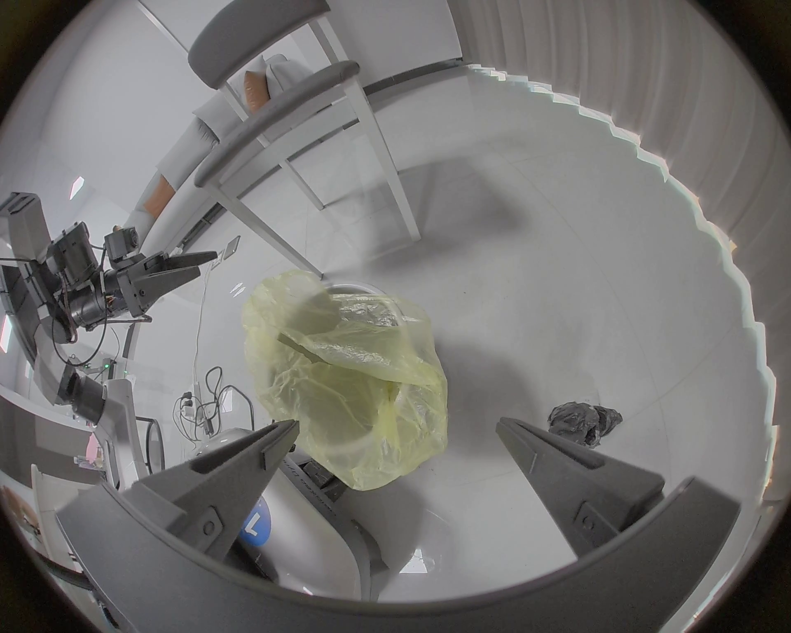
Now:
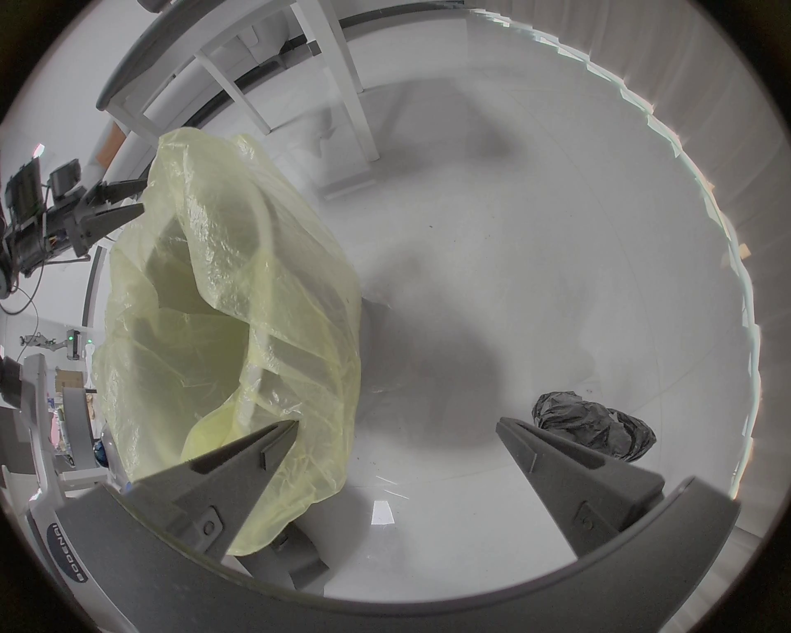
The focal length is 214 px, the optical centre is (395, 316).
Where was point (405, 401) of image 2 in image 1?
[454, 419]
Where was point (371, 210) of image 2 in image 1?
[420, 281]
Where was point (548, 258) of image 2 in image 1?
[551, 307]
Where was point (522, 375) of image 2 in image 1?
[538, 395]
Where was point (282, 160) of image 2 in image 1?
[339, 235]
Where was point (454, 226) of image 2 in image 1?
[481, 291]
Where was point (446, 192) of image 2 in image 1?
[473, 264]
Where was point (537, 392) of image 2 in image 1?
[551, 406]
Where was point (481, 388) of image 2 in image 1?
[509, 407]
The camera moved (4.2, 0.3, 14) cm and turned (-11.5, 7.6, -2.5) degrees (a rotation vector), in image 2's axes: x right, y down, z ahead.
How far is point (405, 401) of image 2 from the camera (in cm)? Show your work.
Same point in image 1: (454, 419)
Lens distortion: too large to triangulate
Depth ≈ 29.9 cm
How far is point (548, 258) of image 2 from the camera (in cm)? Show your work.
Same point in image 1: (551, 307)
Lens distortion: too large to triangulate
Depth ≈ 28.7 cm
